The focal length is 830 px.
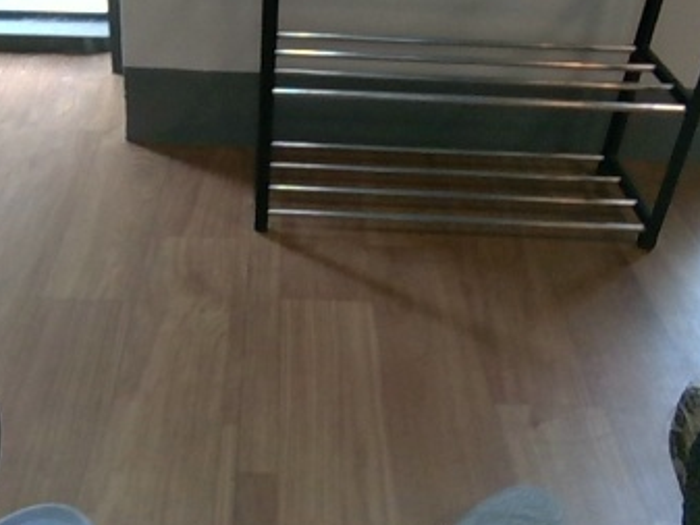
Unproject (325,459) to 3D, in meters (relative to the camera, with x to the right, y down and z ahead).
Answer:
(-0.023, 0.173, 0.737)

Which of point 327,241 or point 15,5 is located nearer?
point 327,241

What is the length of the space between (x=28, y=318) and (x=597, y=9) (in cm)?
81.3

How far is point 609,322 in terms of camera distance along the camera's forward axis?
91.3 centimetres

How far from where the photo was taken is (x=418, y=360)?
845 mm

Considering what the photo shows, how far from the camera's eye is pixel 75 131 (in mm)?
1231

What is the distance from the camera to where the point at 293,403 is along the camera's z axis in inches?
30.93

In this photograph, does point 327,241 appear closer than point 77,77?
Yes

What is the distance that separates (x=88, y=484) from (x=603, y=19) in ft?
2.85

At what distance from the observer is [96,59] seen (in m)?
1.48

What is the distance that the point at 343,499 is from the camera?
709 mm

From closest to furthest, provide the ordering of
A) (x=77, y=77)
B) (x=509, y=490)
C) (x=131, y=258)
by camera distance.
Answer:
(x=509, y=490), (x=131, y=258), (x=77, y=77)

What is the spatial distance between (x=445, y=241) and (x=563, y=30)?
349mm

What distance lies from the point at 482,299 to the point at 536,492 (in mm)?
281

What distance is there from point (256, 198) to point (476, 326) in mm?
309

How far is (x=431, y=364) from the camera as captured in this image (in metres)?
0.84

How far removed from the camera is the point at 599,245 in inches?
40.58

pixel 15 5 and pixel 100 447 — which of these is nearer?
pixel 100 447

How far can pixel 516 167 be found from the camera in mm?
1199

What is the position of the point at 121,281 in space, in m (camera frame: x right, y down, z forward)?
(-0.258, 0.021, 0.916)

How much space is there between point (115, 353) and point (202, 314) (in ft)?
0.35

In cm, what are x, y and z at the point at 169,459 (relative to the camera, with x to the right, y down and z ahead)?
(-15.9, 17.3, 72.1)

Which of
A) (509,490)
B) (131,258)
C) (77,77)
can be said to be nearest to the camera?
(509,490)
